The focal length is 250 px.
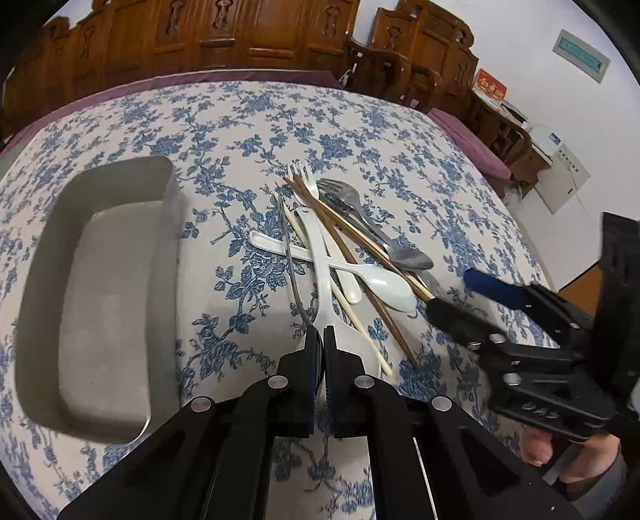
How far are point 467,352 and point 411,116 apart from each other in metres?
0.558

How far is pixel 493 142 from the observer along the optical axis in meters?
0.979

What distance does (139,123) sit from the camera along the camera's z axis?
274 millimetres

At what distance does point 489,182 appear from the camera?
89.7cm

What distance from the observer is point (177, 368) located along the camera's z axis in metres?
0.134

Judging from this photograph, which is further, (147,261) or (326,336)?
(147,261)

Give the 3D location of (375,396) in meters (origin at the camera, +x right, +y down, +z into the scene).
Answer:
(0.018, 0.043, 0.069)

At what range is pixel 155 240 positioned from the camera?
0.406 ft

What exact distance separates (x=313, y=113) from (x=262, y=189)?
0.745 ft

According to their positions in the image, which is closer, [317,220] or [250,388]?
[250,388]

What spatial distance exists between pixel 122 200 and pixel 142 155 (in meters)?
0.096

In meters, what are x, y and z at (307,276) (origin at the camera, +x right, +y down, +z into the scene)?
(-0.010, 0.013, 0.199)

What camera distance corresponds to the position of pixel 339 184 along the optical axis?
0.253 m

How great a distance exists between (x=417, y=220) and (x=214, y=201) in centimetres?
22.4

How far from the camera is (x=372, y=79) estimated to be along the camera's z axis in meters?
0.673

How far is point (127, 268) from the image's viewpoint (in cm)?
15.8

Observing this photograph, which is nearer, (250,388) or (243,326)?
(250,388)

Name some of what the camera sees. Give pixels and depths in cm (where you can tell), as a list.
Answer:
- grey rectangular tray (39,279)
- white fork (308,186): 24.1 cm
- metal spoon (413,260): 21.1 cm
- thin metal utensil (288,255): 20.1 cm
- purple cushion (469,143): 82.5 cm
- metal fork (336,186): 25.1 cm
